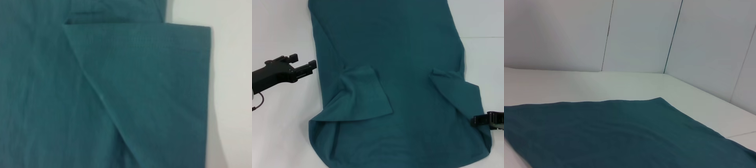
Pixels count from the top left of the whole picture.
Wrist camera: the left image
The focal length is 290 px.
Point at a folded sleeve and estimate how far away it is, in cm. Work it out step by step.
Pixel: (161, 94)
Edges: (138, 24), (138, 162)
Size in the image = 162 - 24 = 138 px
Actual size: about 12.0 cm
Distance = focal length * actual size / size in the image = 290 * 12.0 / 138 = 25.2 cm
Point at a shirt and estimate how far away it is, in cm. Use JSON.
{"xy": [31, 80], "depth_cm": 29.1}
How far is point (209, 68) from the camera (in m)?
0.23
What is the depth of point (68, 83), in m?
0.27
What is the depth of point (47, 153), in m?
0.26
